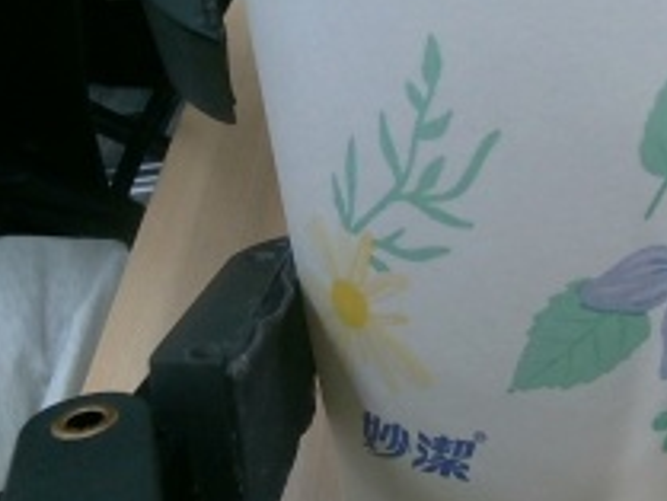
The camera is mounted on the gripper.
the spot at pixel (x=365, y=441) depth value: 0.085 m
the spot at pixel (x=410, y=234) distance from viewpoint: 0.067 m
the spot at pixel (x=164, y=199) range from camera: 0.332 m
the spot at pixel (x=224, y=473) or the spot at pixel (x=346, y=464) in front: the spot at pixel (x=224, y=473)
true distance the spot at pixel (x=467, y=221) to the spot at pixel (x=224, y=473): 0.034 m
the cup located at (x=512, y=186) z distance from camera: 0.061 m
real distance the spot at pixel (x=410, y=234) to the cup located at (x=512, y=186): 0.011 m
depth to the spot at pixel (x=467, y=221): 0.064 m
